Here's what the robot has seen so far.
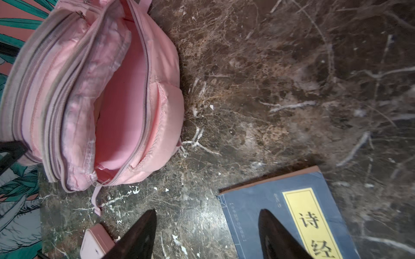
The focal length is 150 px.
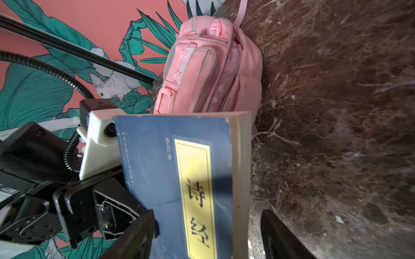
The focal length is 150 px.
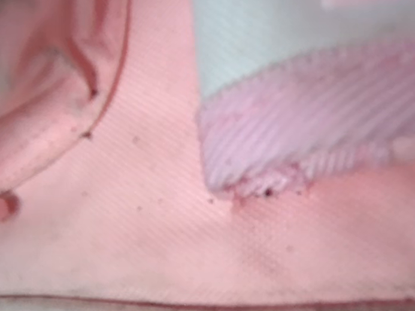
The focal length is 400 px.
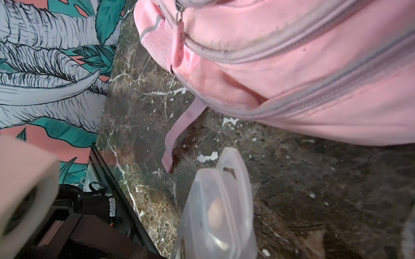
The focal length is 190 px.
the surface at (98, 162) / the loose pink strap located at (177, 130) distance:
37 centimetres
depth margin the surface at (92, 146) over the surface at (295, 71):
47 centimetres
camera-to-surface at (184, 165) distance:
23 centimetres
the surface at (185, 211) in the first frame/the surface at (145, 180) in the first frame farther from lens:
the surface at (145, 180) in the first frame
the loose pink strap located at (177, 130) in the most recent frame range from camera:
24 centimetres
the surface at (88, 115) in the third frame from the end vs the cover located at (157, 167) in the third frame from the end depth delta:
3 centimetres
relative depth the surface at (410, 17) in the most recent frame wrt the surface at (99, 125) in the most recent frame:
-52 centimetres
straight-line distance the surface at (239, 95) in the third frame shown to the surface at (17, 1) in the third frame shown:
5 centimetres
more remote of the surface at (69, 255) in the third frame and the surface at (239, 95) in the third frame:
the surface at (69, 255) in the third frame
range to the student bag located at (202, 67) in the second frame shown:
24 centimetres
